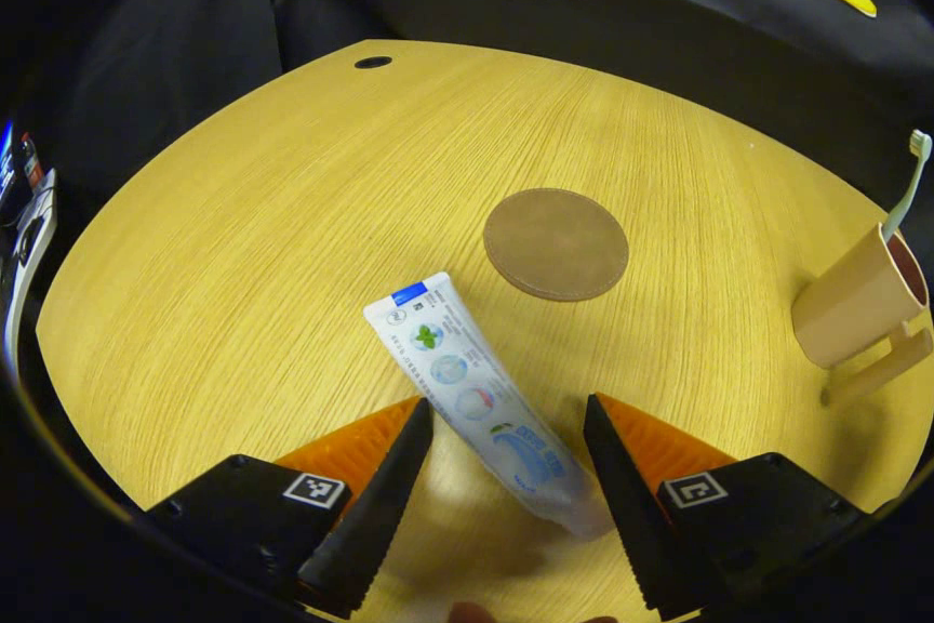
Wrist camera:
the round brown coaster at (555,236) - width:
93 mm.
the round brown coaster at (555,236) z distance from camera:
219 mm.
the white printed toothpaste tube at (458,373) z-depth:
139 mm.
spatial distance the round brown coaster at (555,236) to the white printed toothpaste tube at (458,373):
120 mm.
